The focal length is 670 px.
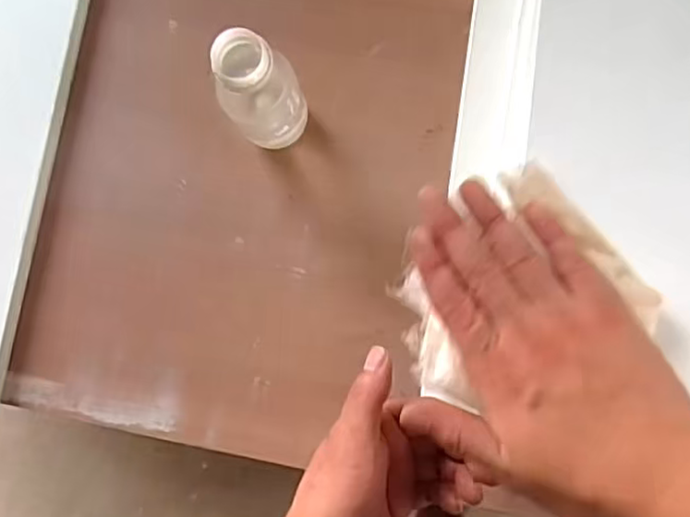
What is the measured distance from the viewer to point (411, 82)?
23.08 inches

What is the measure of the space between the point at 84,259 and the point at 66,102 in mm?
144

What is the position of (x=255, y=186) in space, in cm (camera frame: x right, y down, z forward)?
(-7.9, -6.3, 58.5)

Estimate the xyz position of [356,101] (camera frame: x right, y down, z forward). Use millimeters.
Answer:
(10, -138, 588)

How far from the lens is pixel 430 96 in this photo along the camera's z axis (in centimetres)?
58.5

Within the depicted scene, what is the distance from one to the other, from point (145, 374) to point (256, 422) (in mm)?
108

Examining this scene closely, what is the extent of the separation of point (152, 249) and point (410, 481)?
314mm

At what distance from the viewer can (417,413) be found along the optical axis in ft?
1.131

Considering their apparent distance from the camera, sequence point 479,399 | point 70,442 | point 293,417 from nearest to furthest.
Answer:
1. point 479,399
2. point 293,417
3. point 70,442

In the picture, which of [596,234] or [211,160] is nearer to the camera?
[596,234]

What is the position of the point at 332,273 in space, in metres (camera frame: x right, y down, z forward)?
(-0.011, 0.013, 0.586)

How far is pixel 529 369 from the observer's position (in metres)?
0.330

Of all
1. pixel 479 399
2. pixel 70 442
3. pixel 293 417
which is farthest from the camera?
pixel 70 442

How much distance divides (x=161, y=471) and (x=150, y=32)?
1046mm

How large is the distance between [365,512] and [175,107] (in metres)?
0.397

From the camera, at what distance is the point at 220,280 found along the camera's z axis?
1.926 ft

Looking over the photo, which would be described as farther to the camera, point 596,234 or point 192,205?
point 192,205

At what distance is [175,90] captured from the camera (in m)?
0.595

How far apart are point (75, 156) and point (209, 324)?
0.197 m

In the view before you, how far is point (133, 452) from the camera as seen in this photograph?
136.9cm

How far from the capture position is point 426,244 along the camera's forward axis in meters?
0.360

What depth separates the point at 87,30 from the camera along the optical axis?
60.6 cm

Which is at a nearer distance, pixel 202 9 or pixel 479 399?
pixel 479 399
